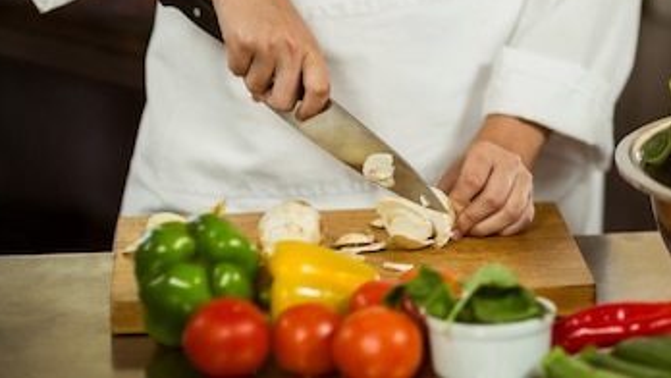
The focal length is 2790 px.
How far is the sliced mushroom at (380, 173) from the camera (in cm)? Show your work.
Edges: (384, 152), (384, 188)
Real size ~ 2.8 cm
Size in pixels = 188 - 152 = 36 px
Depth = focal length * real size / size in pixels = 2790 * 2.8 / 36 = 217.0 cm
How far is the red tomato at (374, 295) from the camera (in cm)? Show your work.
Edges: (348, 310), (395, 282)
Real size ~ 3.7 cm
Size in pixels = sqrt((395 - 348)**2 + (310 - 282)**2) = 55 px
Depth = focal length * real size / size in pixels = 2790 * 3.7 / 55 = 187.7 cm
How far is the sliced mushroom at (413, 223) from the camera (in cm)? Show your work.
Edges: (372, 222), (453, 221)
Real size ~ 6.2 cm
Size in pixels = sqrt((453 - 372)**2 + (222 - 221)**2) = 81 px
Depth = focal length * real size / size in pixels = 2790 * 6.2 / 81 = 213.6 cm
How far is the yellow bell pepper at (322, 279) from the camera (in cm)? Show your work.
Edges: (270, 276), (379, 276)
Real size ~ 7.5 cm
Size in pixels = 379 - 270 = 109 px
Depth = focal length * real size / size in pixels = 2790 * 7.5 / 109 = 192.0 cm
